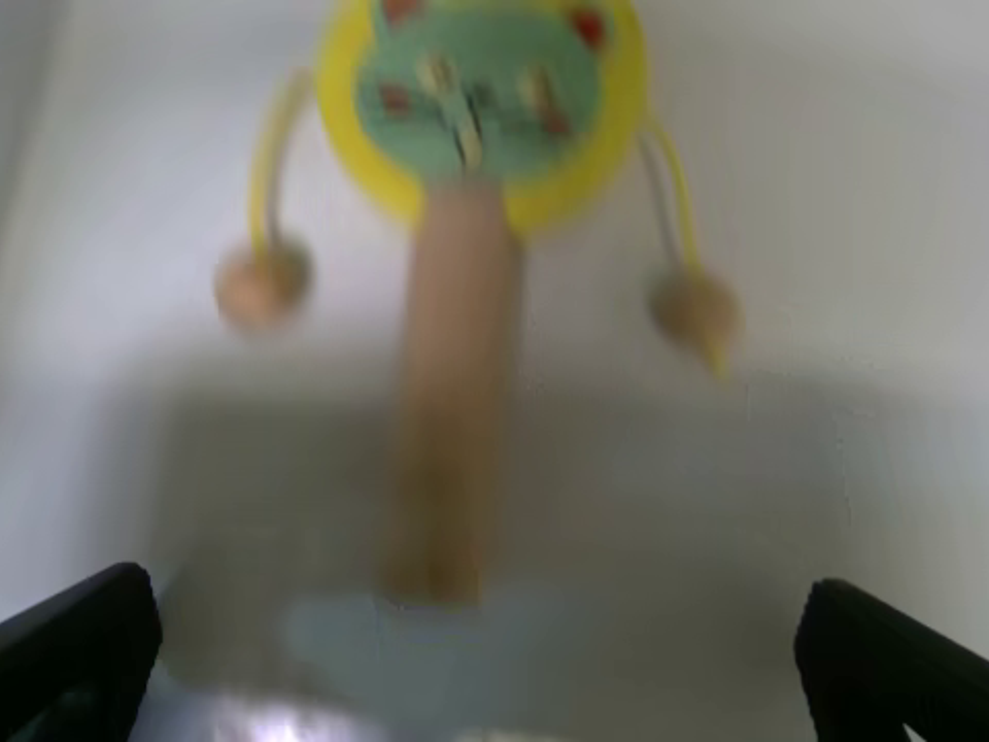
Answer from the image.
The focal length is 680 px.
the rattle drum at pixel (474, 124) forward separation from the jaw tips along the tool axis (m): 0.05
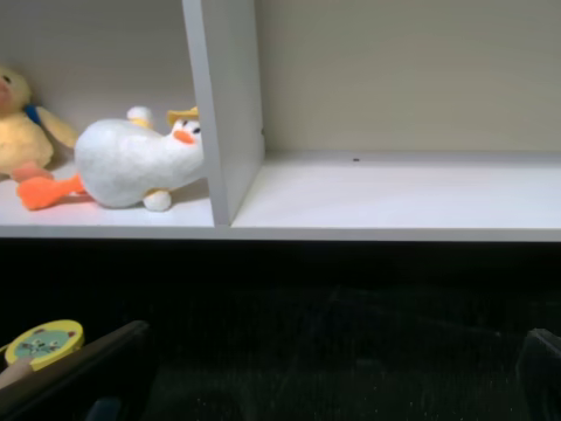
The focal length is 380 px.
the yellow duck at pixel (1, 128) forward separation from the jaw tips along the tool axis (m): 0.29
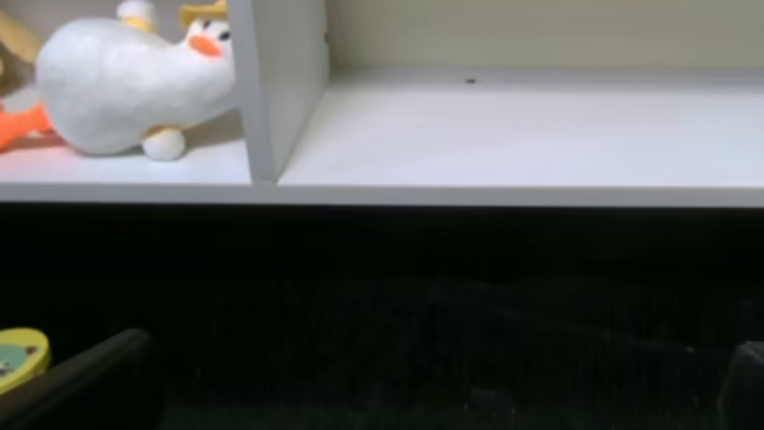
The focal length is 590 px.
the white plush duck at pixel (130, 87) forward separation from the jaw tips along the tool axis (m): 0.23
